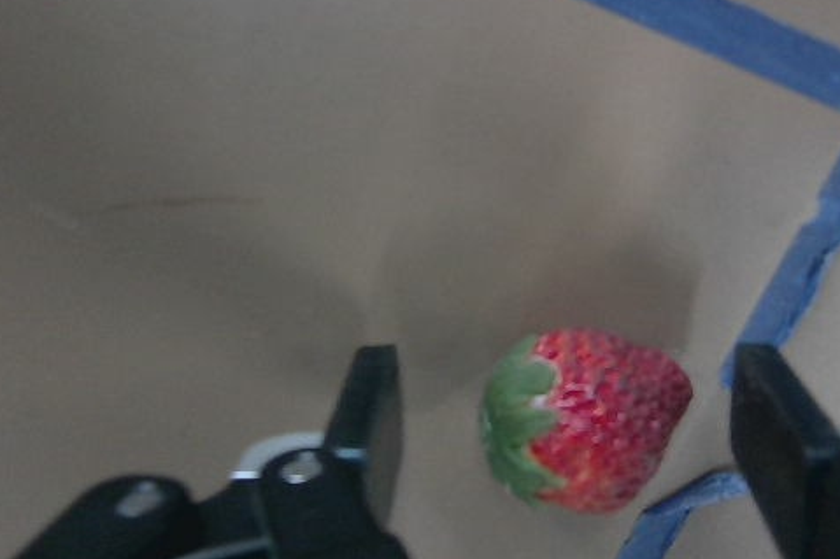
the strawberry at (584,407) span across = 3.1 cm.
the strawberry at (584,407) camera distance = 13.2 cm.
